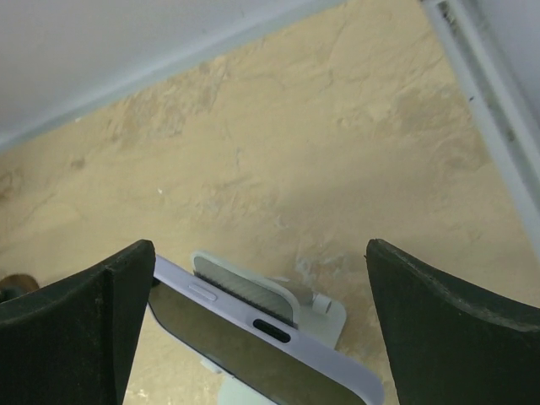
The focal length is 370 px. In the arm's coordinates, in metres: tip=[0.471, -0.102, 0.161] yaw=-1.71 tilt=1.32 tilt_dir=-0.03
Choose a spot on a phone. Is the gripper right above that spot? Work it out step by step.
Phone: pixel (280, 362)
Spot straight below the gripper: (336, 299)
Error right in the image ~ -0.006 m
Error up in the image ~ -0.043 m
Image right, in the arm's axes = (cos(yaw), sin(yaw)) = (cos(-1.71), sin(-1.71)) = (-0.139, -0.990)
Image up, in the arm's axes = (-sin(yaw), cos(yaw)) = (0.990, -0.139)
Move = error right * image right + error up * image up = -0.006 * (-0.139, -0.990) + (-0.043) * (0.990, -0.139) = (-0.042, 0.012) m
New position = tip + move = (0.471, -0.102) + (-0.042, 0.012) = (0.429, -0.090) m
Length of the move = sqrt((-0.042)**2 + 0.012**2) = 0.044 m
Lined up (within 0.02 m)? 0.044 >= 0.02, so no
